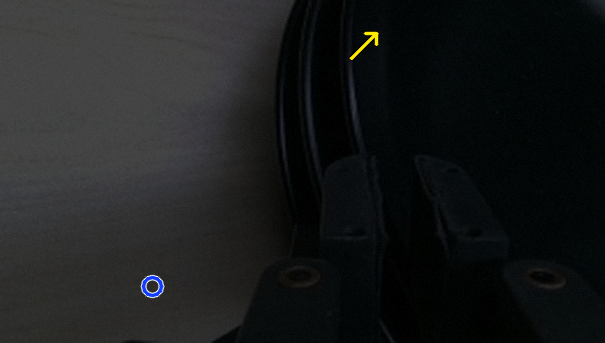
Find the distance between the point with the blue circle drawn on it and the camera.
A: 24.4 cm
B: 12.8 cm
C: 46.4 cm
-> B: 12.8 cm
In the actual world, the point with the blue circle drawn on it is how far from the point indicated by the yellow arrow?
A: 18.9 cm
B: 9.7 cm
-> B: 9.7 cm
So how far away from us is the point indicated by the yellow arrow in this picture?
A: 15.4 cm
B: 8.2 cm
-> A: 15.4 cm
